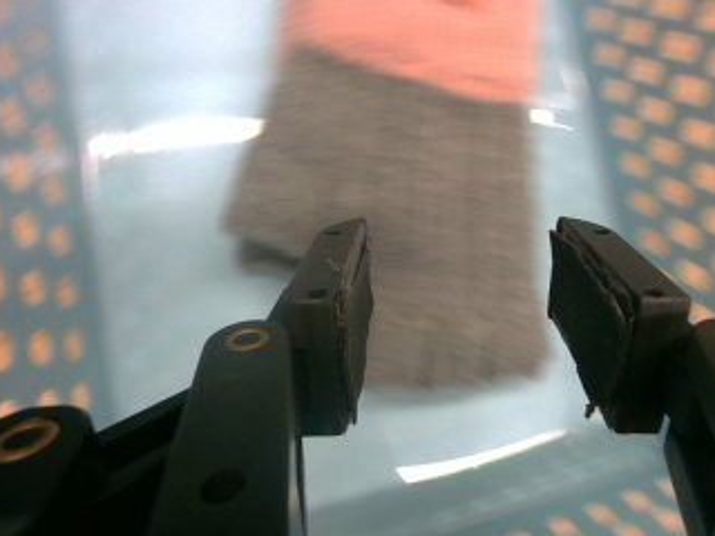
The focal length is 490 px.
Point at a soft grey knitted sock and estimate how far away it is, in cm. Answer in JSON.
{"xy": [380, 150], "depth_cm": 19.1}
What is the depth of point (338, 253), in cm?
9.4
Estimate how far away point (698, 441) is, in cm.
7.1
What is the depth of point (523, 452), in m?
0.19
